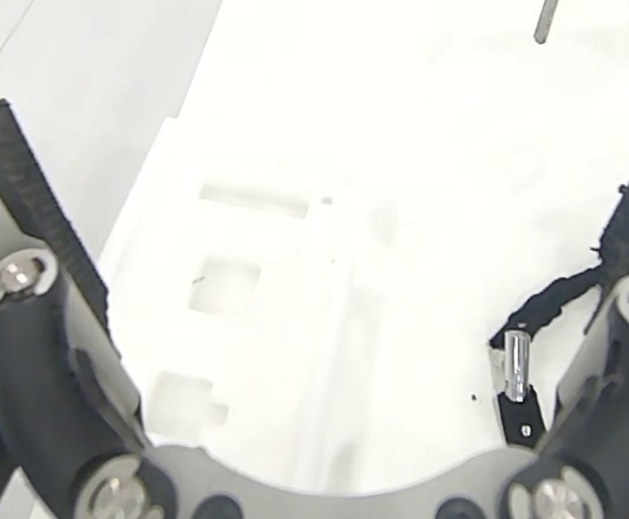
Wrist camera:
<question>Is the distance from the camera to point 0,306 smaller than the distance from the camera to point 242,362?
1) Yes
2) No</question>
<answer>1)</answer>
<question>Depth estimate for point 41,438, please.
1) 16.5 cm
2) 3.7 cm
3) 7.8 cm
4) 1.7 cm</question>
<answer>3)</answer>
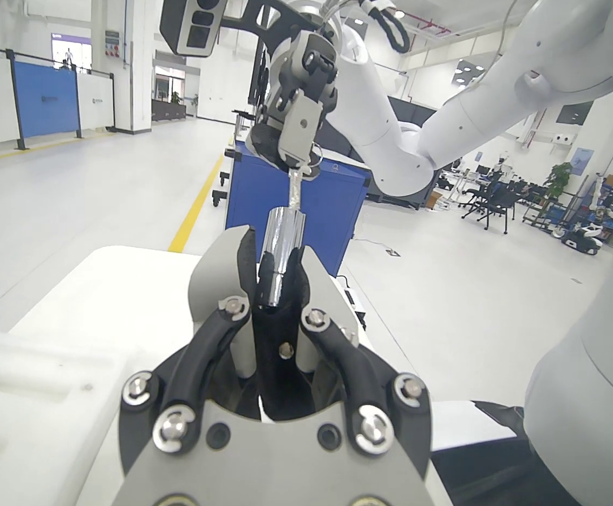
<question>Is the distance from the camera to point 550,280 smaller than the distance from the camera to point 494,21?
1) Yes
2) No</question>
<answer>1)</answer>
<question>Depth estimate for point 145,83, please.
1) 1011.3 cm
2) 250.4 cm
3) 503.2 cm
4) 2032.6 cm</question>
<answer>3)</answer>
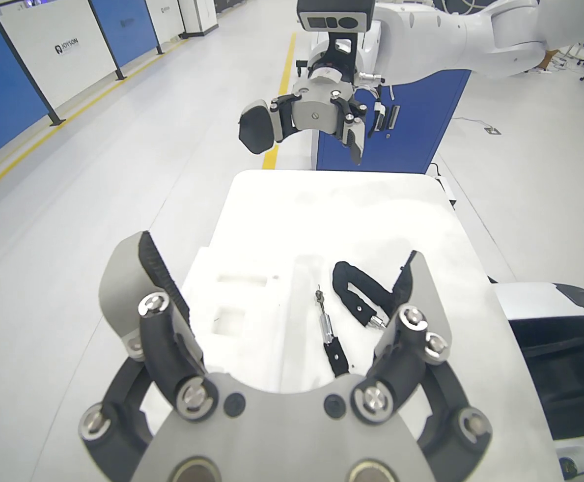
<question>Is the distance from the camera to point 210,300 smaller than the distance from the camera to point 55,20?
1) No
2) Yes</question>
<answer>2)</answer>
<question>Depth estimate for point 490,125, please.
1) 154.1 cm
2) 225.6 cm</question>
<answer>2)</answer>
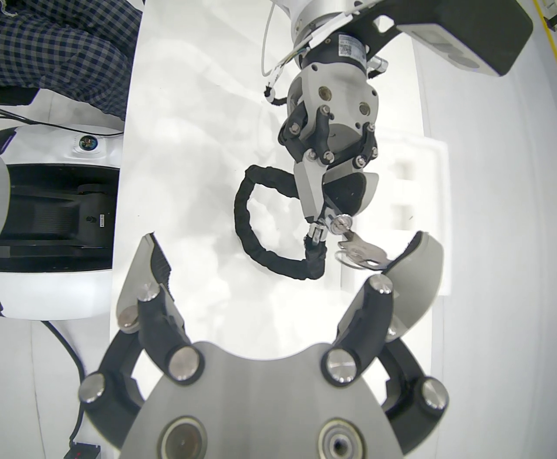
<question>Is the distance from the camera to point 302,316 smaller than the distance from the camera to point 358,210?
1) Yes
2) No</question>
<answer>2)</answer>
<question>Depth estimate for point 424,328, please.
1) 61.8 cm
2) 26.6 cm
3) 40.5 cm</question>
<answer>3)</answer>
